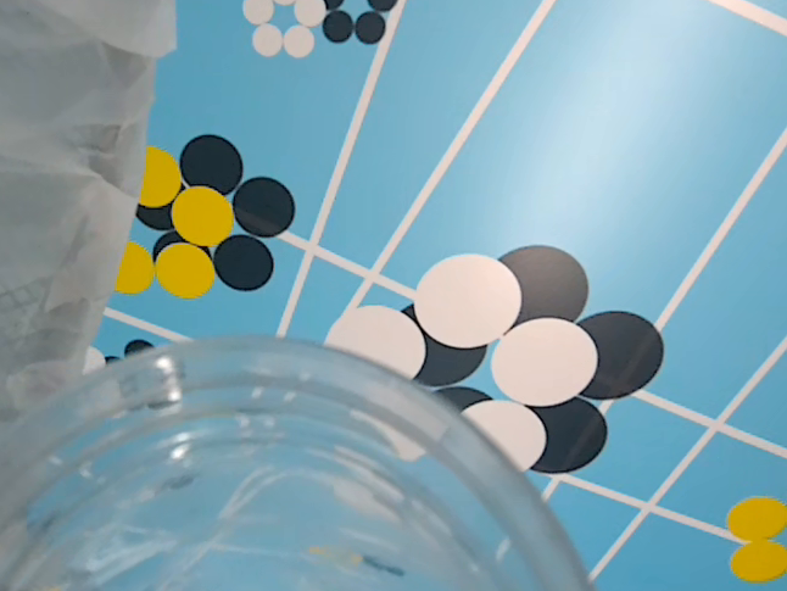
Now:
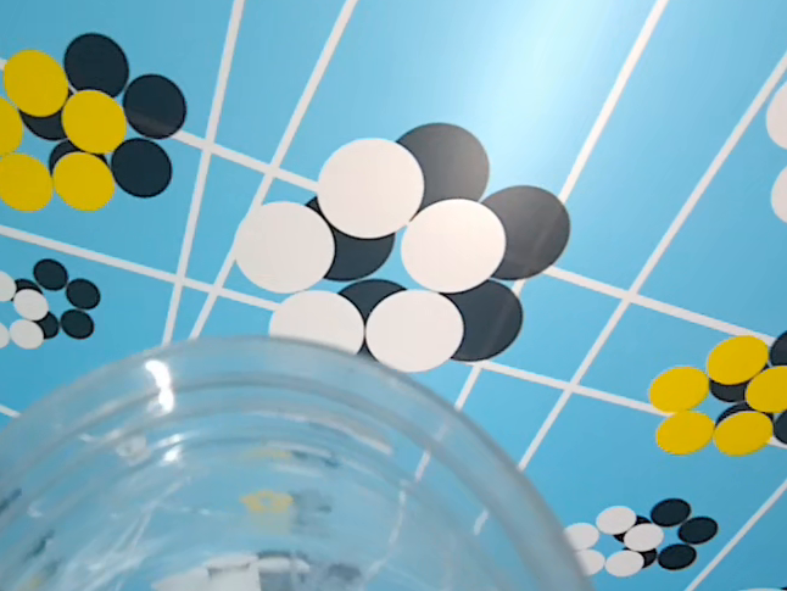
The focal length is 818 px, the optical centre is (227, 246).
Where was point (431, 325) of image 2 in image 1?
[514, 435]
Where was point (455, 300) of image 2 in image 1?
[540, 413]
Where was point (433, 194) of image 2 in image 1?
[529, 311]
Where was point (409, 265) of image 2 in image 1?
[498, 376]
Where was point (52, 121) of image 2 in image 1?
[162, 212]
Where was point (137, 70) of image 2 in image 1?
[250, 172]
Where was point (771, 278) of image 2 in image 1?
out of view
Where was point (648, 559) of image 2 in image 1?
out of view
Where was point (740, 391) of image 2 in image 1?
out of view
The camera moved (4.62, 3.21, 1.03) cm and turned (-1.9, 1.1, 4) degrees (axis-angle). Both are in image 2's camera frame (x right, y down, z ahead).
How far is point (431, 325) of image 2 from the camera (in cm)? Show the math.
Same point in image 1: (514, 435)
Lens distortion: small, but non-square pixels can throw off triangulation
Estimated depth ≈ 45.9 cm
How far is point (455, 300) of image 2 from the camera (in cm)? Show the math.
Same point in image 1: (540, 413)
Lens distortion: small, but non-square pixels can throw off triangulation
Estimated depth ≈ 44.9 cm
